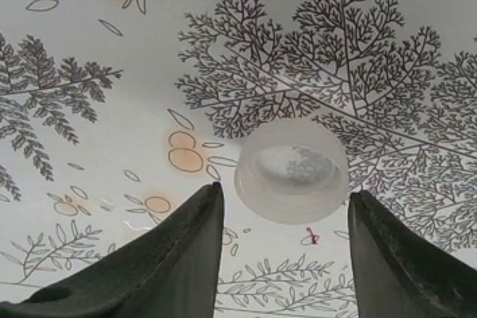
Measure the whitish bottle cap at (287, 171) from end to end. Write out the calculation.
Physical size ≈ 3.4 cm
Edge pixels: (236, 171), (346, 171)
Size in the image = 346 − 236 = 110 px
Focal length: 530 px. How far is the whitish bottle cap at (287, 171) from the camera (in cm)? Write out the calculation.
Depth = focal length × physical size ÷ size in the image = 530 × 3.4 ÷ 110 = 16.4 cm
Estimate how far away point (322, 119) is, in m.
0.153
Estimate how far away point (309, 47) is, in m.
0.139
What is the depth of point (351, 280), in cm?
19.8
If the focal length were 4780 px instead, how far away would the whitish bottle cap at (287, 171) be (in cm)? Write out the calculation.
Depth = focal length × physical size ÷ size in the image = 4780 × 3.4 ÷ 110 = 147.7 cm
